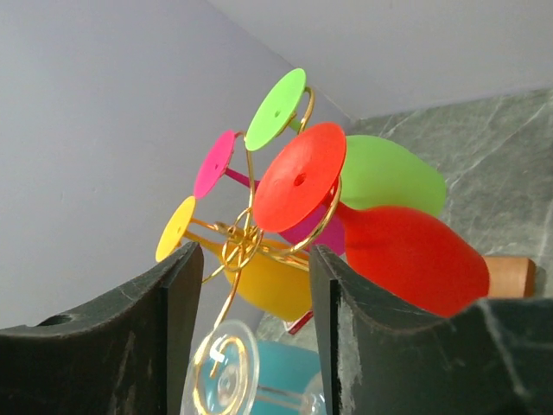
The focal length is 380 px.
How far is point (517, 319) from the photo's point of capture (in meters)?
0.034

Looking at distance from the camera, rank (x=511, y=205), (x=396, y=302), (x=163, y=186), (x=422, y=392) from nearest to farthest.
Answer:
(x=422, y=392) < (x=396, y=302) < (x=511, y=205) < (x=163, y=186)

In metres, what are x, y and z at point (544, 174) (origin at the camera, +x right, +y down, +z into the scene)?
(0.329, -0.041, 0.461)

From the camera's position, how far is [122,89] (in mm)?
660

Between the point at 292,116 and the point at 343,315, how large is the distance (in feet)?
0.704

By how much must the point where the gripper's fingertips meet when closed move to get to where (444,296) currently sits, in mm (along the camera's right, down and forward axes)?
(115, 39, 91)

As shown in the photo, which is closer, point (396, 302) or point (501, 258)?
point (396, 302)

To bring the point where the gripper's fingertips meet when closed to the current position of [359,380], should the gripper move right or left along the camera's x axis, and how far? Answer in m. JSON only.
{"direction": "right", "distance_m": 0.024}

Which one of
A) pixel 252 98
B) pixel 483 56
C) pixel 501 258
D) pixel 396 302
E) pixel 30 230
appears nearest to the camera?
pixel 396 302

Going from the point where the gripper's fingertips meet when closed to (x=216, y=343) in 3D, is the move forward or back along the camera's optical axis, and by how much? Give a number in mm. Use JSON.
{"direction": "forward", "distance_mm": 80}

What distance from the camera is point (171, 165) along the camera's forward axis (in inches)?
28.02

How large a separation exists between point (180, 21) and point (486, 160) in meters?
0.580

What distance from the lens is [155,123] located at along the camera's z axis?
2.269 ft

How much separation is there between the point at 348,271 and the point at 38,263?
2.196 feet

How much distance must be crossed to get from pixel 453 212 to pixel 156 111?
53.3 centimetres

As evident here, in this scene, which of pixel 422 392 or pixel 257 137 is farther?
pixel 257 137

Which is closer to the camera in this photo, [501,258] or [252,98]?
[501,258]

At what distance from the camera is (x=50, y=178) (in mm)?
620

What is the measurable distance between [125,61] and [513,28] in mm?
597

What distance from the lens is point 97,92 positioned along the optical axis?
64.2cm

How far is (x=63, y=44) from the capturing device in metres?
0.612

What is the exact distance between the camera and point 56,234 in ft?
2.072

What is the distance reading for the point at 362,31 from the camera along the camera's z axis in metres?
0.598

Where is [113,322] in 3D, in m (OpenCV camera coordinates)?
(-0.031, 0.022, 0.070)

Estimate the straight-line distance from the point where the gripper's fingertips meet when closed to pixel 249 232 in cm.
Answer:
14.8

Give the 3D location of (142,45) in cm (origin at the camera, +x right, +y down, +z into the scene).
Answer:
(-24.4, -29.3, 67.0)

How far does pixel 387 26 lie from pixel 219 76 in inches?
13.11
